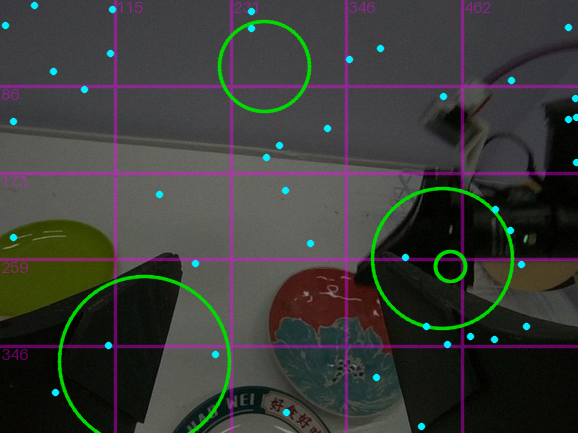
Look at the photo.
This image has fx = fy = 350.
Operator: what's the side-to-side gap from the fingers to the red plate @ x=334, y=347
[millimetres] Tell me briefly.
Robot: From here, 64 millimeters to the right.
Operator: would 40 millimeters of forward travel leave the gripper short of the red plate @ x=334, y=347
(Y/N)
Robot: Y
